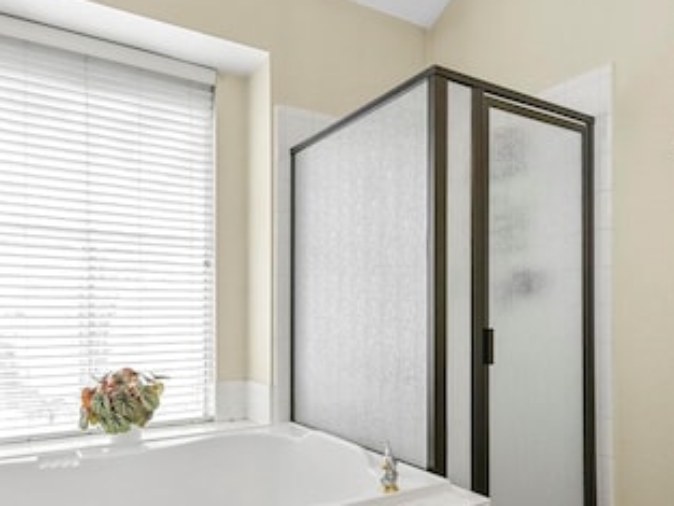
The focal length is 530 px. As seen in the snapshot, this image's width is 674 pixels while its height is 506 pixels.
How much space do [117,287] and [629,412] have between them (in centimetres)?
226

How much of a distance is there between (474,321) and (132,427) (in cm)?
144

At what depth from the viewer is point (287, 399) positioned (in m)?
2.47

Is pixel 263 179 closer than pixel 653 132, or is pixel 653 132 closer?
pixel 653 132

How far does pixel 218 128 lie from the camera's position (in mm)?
2750

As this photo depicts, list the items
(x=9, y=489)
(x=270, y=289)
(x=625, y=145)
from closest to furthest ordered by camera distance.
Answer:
(x=9, y=489)
(x=625, y=145)
(x=270, y=289)

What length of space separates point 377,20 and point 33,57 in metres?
1.68

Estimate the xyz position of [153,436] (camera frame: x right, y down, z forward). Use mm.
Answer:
(-834, 841, 2281)

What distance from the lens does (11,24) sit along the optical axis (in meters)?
2.27

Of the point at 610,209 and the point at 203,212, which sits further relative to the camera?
the point at 203,212

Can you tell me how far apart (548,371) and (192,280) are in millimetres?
1695

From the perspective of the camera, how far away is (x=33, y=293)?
2.24 m

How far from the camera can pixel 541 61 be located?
2.50m

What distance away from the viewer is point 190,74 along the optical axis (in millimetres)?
2687

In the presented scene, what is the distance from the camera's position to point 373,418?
6.41ft

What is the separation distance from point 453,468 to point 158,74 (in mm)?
2225

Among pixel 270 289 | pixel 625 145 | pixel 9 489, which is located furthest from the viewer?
pixel 270 289

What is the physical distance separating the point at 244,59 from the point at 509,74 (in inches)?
50.1

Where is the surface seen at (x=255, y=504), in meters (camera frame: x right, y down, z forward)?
(-0.36, 1.10, 2.15)

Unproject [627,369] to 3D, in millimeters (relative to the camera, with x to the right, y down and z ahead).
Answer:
(1137, 470, 2057)

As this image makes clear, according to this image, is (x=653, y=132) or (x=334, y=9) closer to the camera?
(x=653, y=132)

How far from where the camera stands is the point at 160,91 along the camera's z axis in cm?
265

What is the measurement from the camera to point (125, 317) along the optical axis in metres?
2.45
